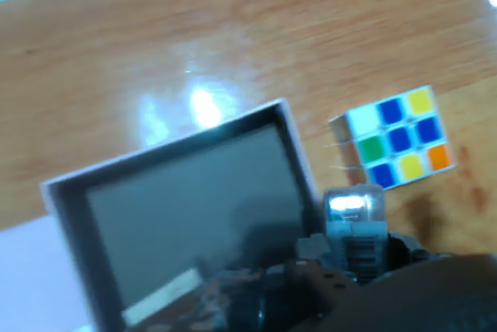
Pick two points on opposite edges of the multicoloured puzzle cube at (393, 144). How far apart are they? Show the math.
Actual size ~ 5.4 cm
Edge pixels: (379, 101), (406, 183)
Size in pixels = sqrt((406 - 379)**2 + (183 - 101)**2) = 86 px
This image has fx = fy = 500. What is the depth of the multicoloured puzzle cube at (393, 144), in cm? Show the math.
Distance from the camera = focal length * actual size / size in pixels = 500 * 5.4 / 86 = 31.4 cm
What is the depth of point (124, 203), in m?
0.35
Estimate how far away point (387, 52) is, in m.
0.38
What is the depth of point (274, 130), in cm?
36.6
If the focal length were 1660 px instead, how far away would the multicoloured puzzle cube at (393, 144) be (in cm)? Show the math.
Distance from the camera = focal length * actual size / size in pixels = 1660 * 5.4 / 86 = 104.2 cm
